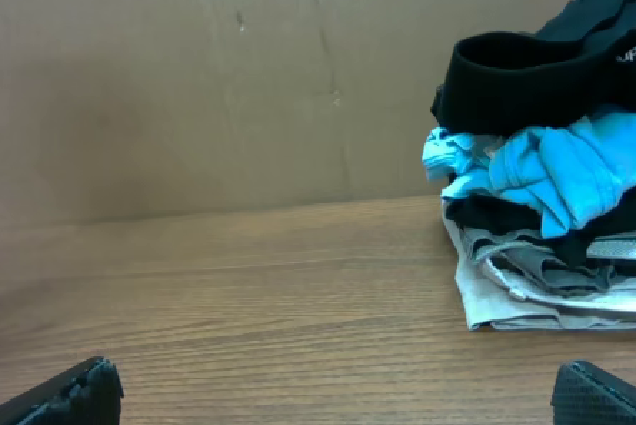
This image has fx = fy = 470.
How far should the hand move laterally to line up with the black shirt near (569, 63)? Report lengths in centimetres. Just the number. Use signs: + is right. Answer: 14.3
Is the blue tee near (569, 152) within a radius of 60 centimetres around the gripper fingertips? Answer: yes
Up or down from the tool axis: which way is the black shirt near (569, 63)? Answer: up
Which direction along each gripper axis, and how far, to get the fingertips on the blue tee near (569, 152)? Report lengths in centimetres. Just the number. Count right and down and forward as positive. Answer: [16.1, 2.3, 24.1]
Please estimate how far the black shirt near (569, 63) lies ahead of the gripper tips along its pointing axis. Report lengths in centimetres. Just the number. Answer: 22.8
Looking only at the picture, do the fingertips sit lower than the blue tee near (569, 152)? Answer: yes
